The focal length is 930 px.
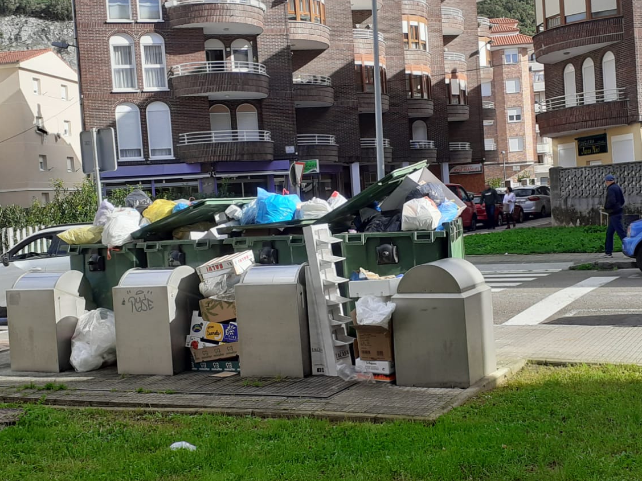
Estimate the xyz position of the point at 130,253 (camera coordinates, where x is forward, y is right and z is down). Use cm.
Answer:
(926, -187, 12)

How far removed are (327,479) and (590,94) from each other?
3095 centimetres

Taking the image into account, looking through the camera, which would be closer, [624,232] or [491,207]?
[624,232]

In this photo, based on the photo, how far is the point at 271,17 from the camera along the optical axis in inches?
1753

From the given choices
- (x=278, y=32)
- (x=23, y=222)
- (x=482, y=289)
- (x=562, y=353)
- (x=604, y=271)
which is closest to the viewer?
(x=482, y=289)

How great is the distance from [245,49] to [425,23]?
1604 cm

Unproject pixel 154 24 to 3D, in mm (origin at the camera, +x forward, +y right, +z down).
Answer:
(42245, -7536, -9830)

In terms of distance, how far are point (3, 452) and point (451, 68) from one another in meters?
55.6

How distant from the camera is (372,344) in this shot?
24.3ft

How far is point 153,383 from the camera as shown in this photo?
7995 mm

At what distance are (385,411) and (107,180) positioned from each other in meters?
36.9

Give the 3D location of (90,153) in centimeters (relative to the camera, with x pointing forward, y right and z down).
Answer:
(1366, -335, -127)

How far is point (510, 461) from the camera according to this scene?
507 cm

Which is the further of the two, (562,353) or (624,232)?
(624,232)

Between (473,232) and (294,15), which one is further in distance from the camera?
(294,15)

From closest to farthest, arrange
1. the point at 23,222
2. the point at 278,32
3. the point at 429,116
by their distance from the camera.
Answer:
the point at 23,222 → the point at 278,32 → the point at 429,116

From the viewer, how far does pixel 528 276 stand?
17709 millimetres

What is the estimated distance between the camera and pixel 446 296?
7.07 meters

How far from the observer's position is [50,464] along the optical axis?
18.7ft

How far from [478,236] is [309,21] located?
70.7 feet

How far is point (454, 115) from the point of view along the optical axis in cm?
5863

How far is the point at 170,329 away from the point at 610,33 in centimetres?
2780

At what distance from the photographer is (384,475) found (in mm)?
5000
